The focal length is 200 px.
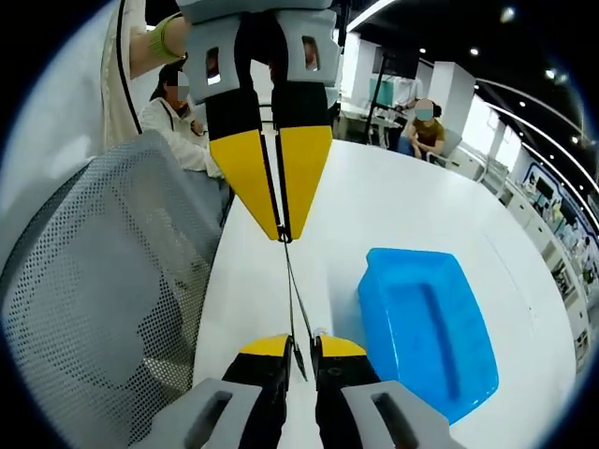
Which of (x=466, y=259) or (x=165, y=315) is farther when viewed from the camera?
(x=466, y=259)

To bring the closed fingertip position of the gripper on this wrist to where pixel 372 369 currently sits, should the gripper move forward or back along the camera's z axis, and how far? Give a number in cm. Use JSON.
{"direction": "back", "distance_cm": 6.3}

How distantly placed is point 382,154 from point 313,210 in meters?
0.441

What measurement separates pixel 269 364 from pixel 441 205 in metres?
0.492

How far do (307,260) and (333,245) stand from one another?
44mm

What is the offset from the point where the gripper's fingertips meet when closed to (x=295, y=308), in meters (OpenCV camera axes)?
(-0.010, 0.005, 0.055)

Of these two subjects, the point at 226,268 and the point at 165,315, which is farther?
the point at 226,268

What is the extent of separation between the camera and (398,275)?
0.644 feet

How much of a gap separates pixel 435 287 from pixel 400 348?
93mm

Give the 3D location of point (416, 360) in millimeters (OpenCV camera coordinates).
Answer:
(113, 120, 143)

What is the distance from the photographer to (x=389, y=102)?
1.332m

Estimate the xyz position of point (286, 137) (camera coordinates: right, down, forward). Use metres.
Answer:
(-0.006, -0.039, 0.071)

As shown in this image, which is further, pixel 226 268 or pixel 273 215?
pixel 226 268

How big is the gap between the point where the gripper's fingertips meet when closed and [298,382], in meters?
0.056

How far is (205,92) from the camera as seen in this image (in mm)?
61

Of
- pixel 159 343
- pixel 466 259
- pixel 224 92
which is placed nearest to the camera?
pixel 224 92

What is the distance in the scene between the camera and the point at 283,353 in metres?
0.080

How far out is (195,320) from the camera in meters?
0.177

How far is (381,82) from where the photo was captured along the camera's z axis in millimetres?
1267

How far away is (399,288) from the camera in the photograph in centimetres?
20.4

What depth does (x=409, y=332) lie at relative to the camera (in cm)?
16.6

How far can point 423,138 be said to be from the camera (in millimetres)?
1543

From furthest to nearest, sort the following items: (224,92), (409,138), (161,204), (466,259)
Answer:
(409,138)
(466,259)
(161,204)
(224,92)

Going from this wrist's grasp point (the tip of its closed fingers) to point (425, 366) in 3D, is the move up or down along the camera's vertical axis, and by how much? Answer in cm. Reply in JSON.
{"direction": "down", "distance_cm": 6.6}

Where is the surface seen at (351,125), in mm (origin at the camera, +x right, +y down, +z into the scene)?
(654, -1488, 2259)

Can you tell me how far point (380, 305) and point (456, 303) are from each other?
0.108 m

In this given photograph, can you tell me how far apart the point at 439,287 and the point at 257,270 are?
21.4cm
